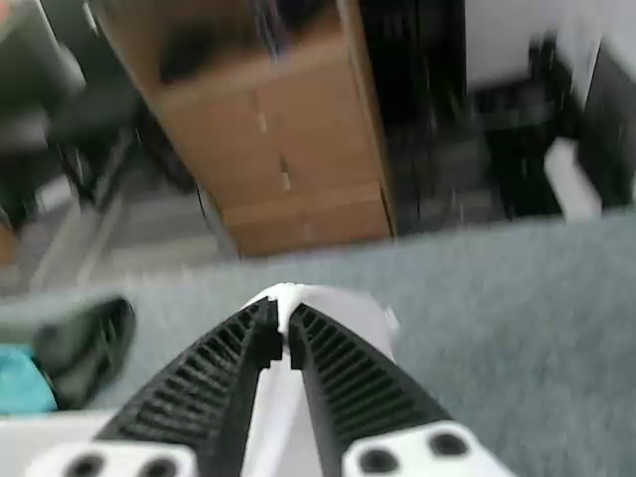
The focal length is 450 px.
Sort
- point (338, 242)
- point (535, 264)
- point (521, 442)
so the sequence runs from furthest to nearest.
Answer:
point (338, 242), point (535, 264), point (521, 442)

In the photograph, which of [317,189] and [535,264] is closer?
[535,264]

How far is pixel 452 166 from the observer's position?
145.9 cm

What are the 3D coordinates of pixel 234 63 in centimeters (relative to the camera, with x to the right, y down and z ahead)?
(-18.2, -39.6, 105.6)

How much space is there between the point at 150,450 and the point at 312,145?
1.144 m

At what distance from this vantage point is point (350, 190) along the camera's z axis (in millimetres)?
1290

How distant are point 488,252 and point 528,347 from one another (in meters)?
0.098

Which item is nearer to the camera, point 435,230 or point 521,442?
point 521,442

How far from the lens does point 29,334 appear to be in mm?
558

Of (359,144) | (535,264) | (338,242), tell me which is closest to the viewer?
(535,264)

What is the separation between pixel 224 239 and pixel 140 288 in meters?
1.017

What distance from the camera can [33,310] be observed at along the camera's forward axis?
58.4 centimetres

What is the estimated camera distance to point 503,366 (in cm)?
36.3

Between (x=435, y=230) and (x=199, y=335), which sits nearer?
(x=199, y=335)

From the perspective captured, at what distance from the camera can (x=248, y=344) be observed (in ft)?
0.360

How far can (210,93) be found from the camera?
109.9cm

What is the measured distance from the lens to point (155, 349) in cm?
48.4

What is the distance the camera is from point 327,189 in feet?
4.259

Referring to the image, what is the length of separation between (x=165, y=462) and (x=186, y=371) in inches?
1.03

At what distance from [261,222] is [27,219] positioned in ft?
4.224

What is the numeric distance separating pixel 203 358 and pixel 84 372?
1.454 ft

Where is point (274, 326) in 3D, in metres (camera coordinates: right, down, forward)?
(-0.011, 0.027, 0.128)

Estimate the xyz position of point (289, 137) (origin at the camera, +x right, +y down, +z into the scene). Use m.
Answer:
(-0.059, -0.248, 1.174)
